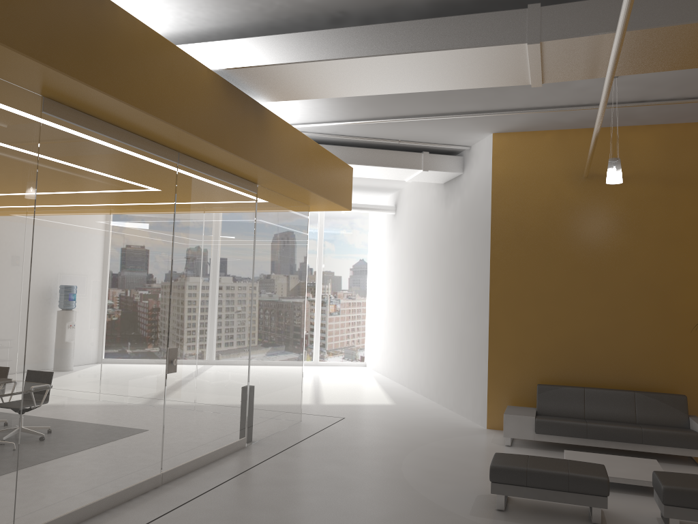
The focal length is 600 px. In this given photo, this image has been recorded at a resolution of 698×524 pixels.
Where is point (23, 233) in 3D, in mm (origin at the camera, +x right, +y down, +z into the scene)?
(-2320, -202, 4309)

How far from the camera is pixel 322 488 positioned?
594 centimetres

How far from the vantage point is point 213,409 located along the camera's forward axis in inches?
267

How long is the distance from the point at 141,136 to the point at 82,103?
0.93 m

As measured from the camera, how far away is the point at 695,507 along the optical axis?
494 cm

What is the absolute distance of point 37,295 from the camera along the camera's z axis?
4.45 meters

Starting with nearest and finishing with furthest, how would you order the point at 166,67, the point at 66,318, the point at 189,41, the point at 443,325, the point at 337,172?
1. the point at 66,318
2. the point at 166,67
3. the point at 189,41
4. the point at 337,172
5. the point at 443,325

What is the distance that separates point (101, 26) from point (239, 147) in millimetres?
2084

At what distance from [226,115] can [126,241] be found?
63.1 inches

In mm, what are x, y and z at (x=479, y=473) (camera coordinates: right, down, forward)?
(1443, 2332, 6682)

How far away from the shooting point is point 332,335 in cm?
1684

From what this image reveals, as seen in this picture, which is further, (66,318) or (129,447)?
(129,447)

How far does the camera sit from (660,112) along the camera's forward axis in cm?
810

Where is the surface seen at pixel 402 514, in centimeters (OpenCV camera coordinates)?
(47, 221, 530)

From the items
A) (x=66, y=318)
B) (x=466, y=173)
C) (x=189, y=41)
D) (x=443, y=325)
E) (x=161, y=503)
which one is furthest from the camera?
(x=443, y=325)

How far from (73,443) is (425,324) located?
8.19m

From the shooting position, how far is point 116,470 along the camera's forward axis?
5.28 m

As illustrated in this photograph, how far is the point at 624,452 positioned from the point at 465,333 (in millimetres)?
3007

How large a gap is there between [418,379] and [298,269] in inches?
182

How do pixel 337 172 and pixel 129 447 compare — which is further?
pixel 337 172

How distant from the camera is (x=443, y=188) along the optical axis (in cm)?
1140

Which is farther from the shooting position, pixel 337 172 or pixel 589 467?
pixel 337 172

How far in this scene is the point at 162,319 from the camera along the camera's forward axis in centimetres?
587
